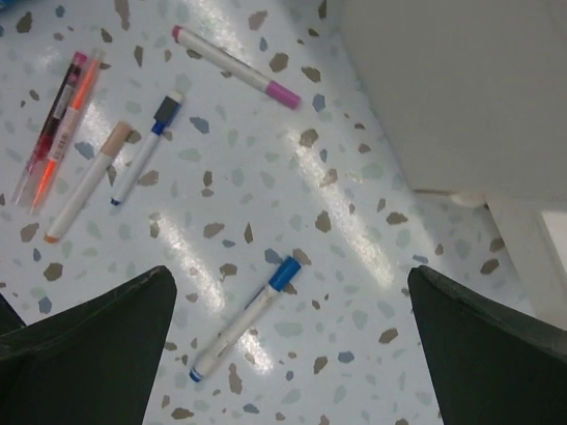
depth of point (252, 135)
Report lengths in metres.
Approximately 0.368 m.
depth of point (485, 276)
Report lengths in metres.
Approximately 0.389 m.
depth of point (530, 97)
Report lengths in metres.
Approximately 0.175 m.
depth of point (303, 344)
Report lengths in metres.
Approximately 0.385 m.
depth of point (460, 270)
Report lengths in metres.
Approximately 0.388 m.
